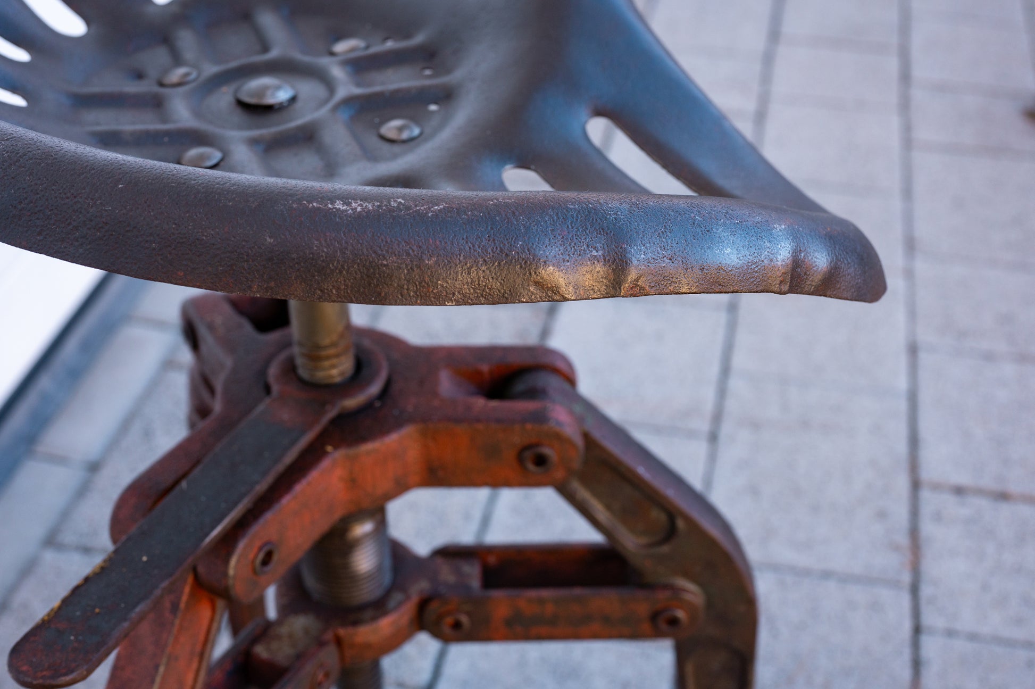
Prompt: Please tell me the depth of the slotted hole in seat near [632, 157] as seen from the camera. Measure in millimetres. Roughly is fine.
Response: 854 mm

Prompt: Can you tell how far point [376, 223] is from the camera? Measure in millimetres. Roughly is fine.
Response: 352 mm

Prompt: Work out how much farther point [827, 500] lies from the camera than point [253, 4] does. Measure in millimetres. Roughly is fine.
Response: 202 mm

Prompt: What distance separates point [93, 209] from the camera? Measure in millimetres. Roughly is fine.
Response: 355 mm

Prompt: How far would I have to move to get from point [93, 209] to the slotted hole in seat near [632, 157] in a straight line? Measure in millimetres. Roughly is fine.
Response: 525 mm

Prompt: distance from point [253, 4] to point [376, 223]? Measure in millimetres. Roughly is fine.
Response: 132 mm

